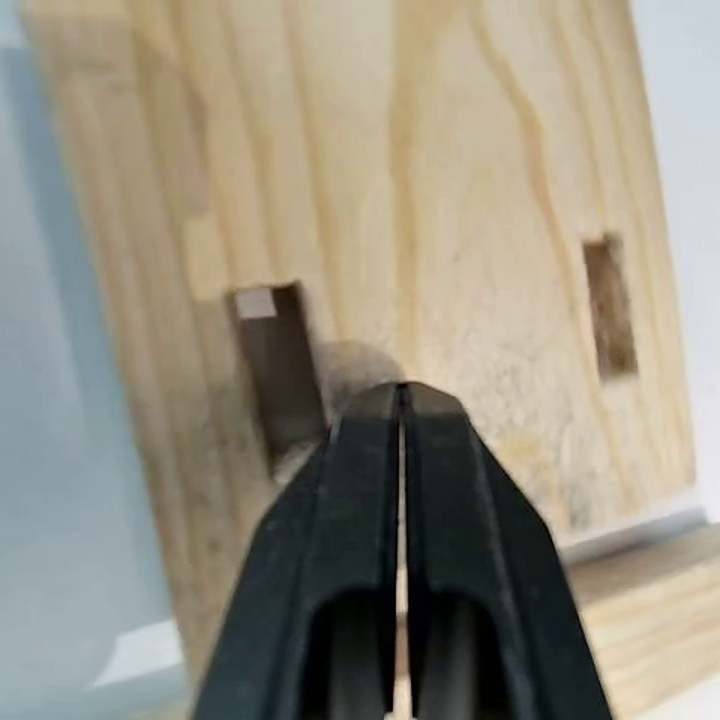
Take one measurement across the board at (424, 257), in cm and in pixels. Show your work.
Actual size ≈ 13.7 cm
Opposite edges: (113, 337), (660, 198)
Size in the image = sqrt((660 - 113)^2 + (337 - 198)^2) = 564 px
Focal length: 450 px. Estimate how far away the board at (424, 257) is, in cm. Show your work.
Depth = focal length * actual size / size in the image = 450 * 13.7 / 564 = 10.9 cm
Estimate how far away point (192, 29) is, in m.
0.089
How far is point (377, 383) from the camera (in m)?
0.100
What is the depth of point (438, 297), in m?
0.105
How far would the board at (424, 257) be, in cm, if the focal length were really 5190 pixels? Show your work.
Depth = focal length * actual size / size in the image = 5190 * 13.7 / 564 = 126.1 cm
